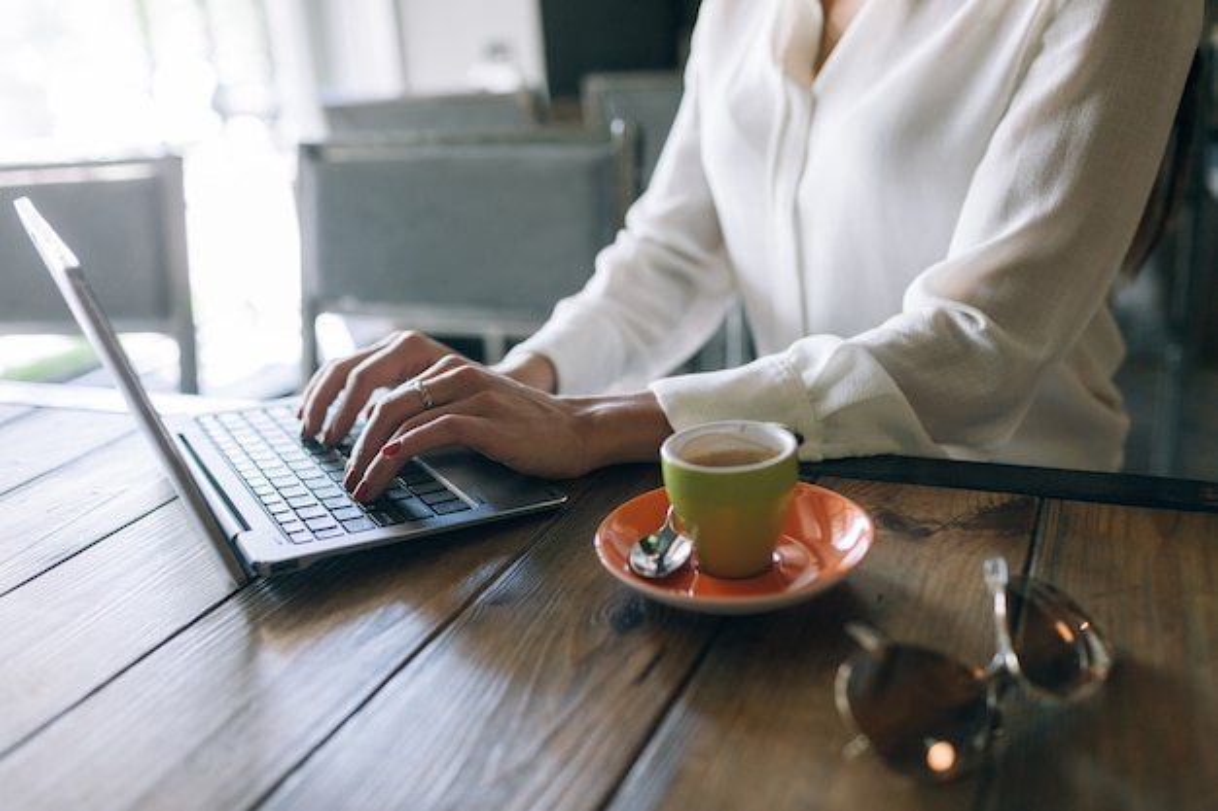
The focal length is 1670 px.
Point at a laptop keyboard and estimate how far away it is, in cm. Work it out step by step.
Position in the image: (318, 479)
Edges: (199, 421), (469, 508)
Apparent size = sqrt((469 - 199)^2 + (508 - 421)^2) = 284 px
True size: about 15.9 cm
Distance = focal length * true size / apparent size = 1670 * 15.9 / 284 = 93.5 cm
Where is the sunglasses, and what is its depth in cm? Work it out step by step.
Position in the image: (960, 693)
Edges: (847, 745), (1094, 625)
Apparent size = sqrt((1094 - 847)^2 + (745 - 625)^2) = 275 px
True size: about 11.1 cm
Distance = focal length * true size / apparent size = 1670 * 11.1 / 275 = 67.4 cm
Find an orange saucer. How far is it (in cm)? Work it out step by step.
Position in the image: (790, 576)
Edges: (602, 563), (870, 547)
Apparent size = sqrt((870 - 602)^2 + (563 - 547)^2) = 268 px
True size: about 13.0 cm
Distance = focal length * true size / apparent size = 1670 * 13.0 / 268 = 81.0 cm
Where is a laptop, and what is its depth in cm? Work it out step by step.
Position in the image: (283, 467)
Edges: (18, 214), (555, 506)
Apparent size = sqrt((555 - 18)^2 + (506 - 214)^2) = 611 px
True size: about 33.1 cm
Distance = focal length * true size / apparent size = 1670 * 33.1 / 611 = 90.5 cm
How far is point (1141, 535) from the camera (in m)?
0.825
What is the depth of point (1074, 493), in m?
0.879
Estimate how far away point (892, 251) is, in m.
1.157
